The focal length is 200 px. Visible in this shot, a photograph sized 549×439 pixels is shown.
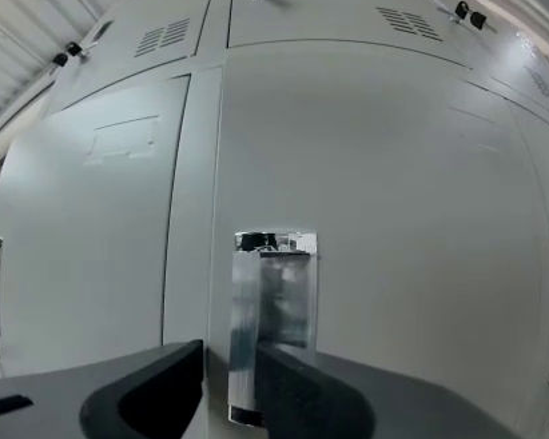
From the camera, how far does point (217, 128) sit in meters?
0.127

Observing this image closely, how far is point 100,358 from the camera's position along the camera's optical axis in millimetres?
83

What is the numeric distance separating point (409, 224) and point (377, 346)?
0.067 m

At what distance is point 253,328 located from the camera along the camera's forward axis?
4.16 inches

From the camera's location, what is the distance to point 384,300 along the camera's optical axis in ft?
0.317

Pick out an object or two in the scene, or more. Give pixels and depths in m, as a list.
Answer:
- handle [273,291]: 0.105 m

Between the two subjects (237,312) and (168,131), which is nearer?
(237,312)

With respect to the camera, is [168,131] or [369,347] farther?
[168,131]

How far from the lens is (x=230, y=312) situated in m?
0.096

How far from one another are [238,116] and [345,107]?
0.235ft

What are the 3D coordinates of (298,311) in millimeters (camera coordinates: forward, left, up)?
(94, -13, -45)

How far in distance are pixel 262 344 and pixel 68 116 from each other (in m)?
0.299

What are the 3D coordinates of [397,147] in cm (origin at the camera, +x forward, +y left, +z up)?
(12.1, -7.8, 4.6)

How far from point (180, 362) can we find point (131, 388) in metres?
0.037

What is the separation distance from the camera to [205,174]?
118mm

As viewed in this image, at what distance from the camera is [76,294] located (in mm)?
93

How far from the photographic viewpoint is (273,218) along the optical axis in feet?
0.358
